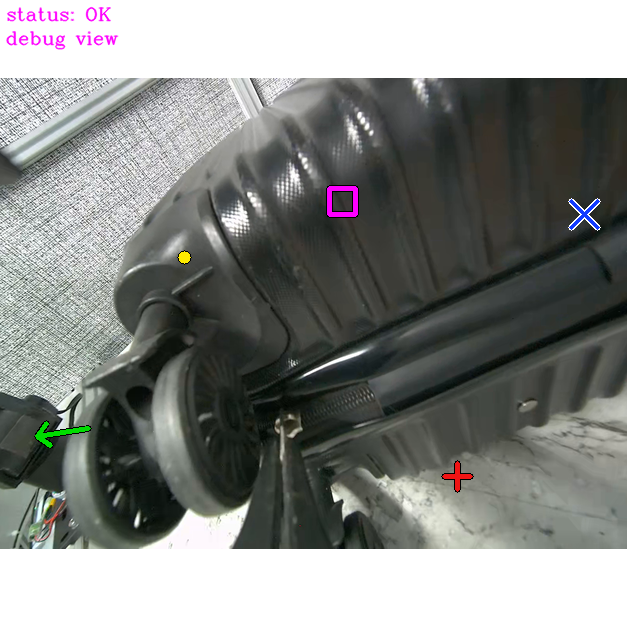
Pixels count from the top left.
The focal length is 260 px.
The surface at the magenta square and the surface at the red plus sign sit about 8 in from each other.
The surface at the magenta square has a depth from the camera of 3 in.
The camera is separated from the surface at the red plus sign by 8 in.
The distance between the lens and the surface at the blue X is 4 in.
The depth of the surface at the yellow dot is 3 in.
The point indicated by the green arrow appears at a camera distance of 12 in.
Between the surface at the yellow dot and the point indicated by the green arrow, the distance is 16 in.
